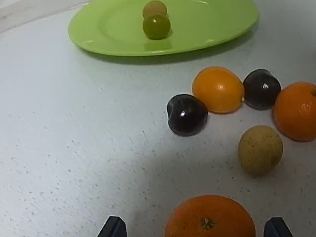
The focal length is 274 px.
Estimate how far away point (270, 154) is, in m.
0.152
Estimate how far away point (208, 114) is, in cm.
19.8
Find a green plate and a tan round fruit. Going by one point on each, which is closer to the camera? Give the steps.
Green plate: pixel (207, 28), depth: about 27.4 cm
Tan round fruit: pixel (260, 150), depth: about 15.2 cm
Comparison: 15.2 < 27.4
Answer: tan round fruit
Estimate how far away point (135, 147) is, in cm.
18.1
